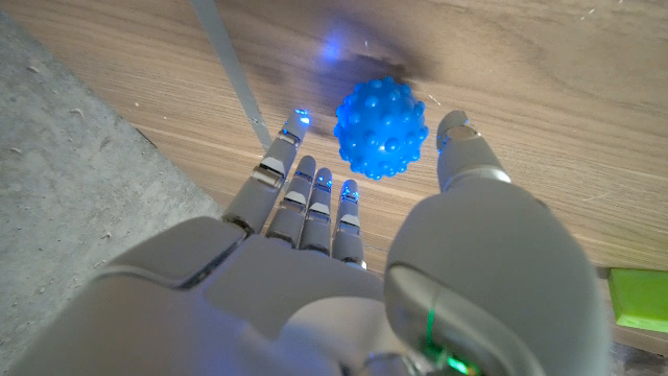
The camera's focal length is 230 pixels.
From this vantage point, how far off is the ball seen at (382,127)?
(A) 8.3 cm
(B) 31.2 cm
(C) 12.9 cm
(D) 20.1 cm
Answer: C
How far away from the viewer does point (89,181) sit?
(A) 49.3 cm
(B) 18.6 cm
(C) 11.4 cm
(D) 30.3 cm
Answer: D
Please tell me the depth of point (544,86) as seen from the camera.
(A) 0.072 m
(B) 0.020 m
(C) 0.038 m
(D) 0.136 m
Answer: D
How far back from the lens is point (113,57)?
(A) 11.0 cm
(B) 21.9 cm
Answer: B
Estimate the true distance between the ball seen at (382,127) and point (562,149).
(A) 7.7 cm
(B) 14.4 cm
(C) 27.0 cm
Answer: B
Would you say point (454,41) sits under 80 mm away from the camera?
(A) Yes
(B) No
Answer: B
